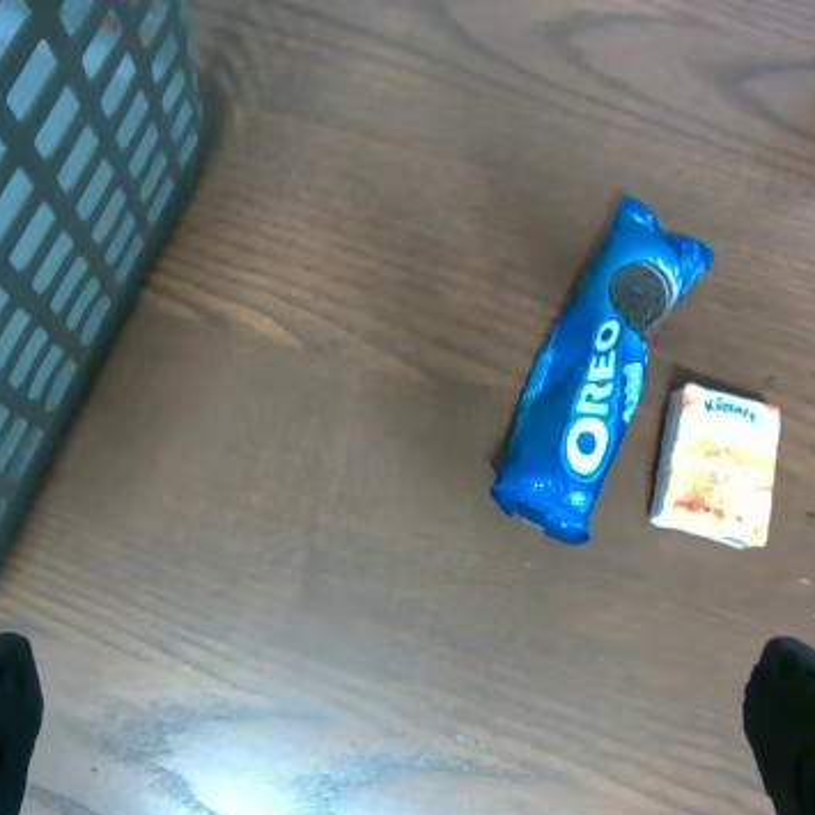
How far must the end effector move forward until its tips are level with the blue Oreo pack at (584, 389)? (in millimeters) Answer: 282
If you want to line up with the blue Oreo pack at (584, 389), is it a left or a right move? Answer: right
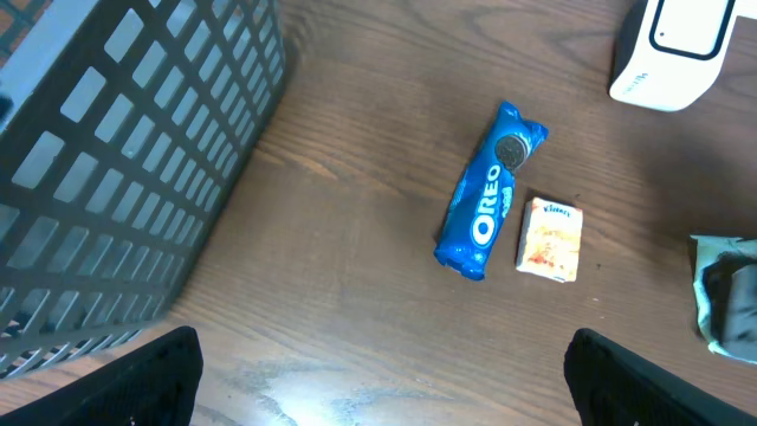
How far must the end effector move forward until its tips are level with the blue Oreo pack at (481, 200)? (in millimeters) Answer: 282
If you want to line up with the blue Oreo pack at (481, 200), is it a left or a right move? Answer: right
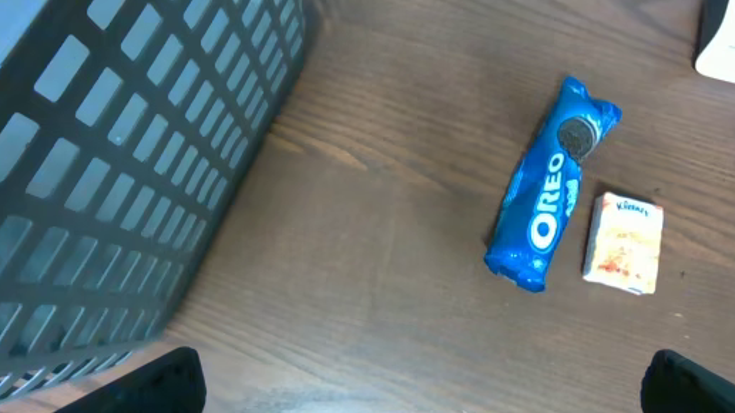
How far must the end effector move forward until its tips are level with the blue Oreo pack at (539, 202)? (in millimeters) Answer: 278
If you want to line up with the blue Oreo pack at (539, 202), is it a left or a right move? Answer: right
